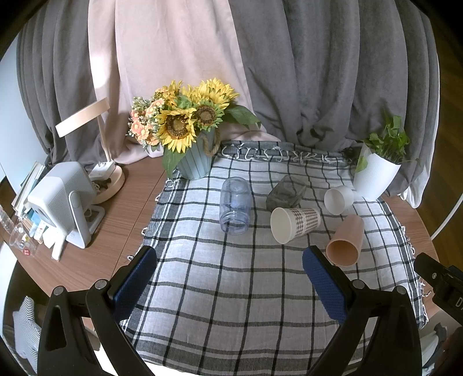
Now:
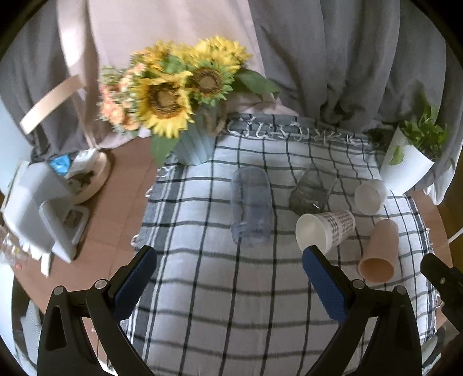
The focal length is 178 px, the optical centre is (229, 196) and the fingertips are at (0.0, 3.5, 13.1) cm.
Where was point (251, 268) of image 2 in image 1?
[234, 251]
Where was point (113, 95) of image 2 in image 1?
[141, 119]
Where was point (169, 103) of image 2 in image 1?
[180, 128]
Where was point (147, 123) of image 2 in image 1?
[163, 141]
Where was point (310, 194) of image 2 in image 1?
[283, 198]
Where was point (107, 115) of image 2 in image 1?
[135, 132]
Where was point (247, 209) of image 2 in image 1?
[233, 210]
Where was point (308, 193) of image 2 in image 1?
[283, 198]
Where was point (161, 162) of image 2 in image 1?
[170, 174]
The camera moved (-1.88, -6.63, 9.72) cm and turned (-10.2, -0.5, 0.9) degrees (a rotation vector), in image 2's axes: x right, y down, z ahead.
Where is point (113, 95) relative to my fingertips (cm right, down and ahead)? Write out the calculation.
Match in image 1: (141, 119)
Lens distortion: too large to triangulate
Depth ~ 18.4 cm
Right of the camera ~ -16.6 cm
Down from the camera ~ -14.5 cm
From the fingertips = (right, down, depth) - fingertips = (-16.6, -14.5, 18.4) - (0.0, 3.5, 13.1) = (-16.6, -18.0, 5.3) cm
Is that point where the fingertips would close? no
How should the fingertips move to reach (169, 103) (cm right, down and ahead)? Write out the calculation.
Match in image 1: (180, 128)
Lens distortion: too large to triangulate
Depth ~ 20.4 cm
Right of the camera ~ -7.9 cm
Down from the camera ~ -12.3 cm
From the fingertips = (right, down, depth) - fingertips = (-7.9, -12.3, 20.4) - (0.0, 3.5, 13.1) = (-7.9, -15.8, 7.3) cm
Is that point where the fingertips would close? no
